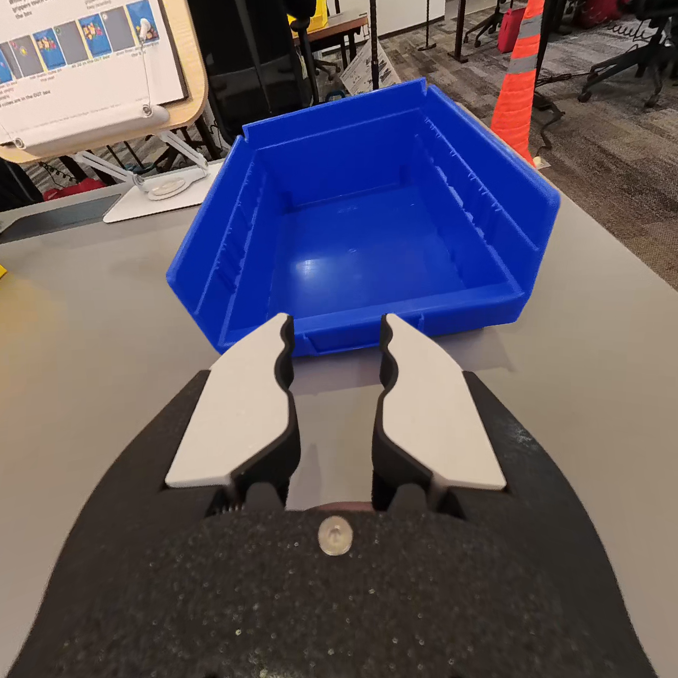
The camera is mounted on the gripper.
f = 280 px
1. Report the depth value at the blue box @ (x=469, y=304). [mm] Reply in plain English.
Close to 174 mm.
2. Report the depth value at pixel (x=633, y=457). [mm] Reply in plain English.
Close to 153 mm.
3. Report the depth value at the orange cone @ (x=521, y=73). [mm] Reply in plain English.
Close to 1313 mm.
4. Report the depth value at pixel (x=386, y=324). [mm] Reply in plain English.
Close to 118 mm.
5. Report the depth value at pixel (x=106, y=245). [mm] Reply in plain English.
Close to 451 mm.
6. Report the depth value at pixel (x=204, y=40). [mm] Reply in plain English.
Close to 1220 mm.
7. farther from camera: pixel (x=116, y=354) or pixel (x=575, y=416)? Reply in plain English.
Pixel (x=116, y=354), by depth.
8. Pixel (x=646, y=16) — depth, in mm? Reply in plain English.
Approximately 1563 mm.
